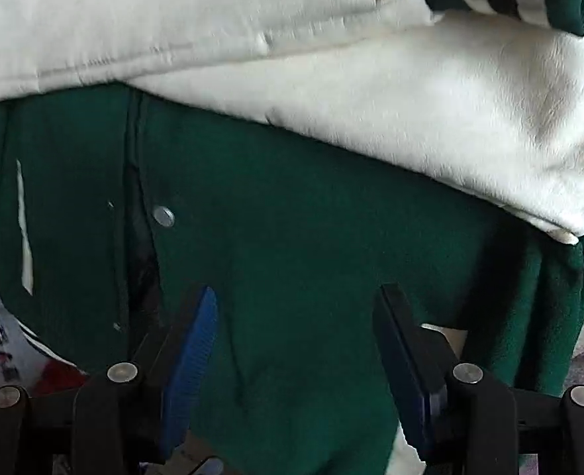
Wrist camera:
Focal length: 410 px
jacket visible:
yes
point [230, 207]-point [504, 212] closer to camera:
point [504, 212]
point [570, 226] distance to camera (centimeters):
15
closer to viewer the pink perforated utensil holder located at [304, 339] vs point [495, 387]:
no pink perforated utensil holder in view
